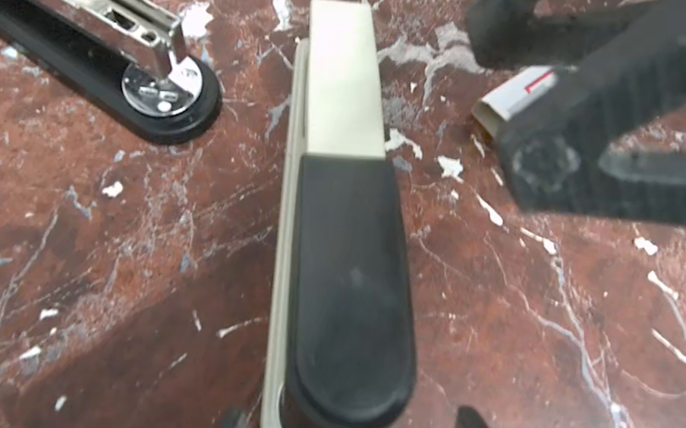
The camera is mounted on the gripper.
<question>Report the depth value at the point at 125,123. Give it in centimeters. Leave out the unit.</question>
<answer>19</answer>
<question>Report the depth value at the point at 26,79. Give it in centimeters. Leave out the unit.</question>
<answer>20</answer>
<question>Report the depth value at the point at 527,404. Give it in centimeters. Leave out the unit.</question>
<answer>18</answer>
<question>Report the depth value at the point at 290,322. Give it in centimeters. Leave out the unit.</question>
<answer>11</answer>
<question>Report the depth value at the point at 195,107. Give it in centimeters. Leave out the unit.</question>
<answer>19</answer>
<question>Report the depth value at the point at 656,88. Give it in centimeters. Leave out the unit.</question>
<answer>7</answer>
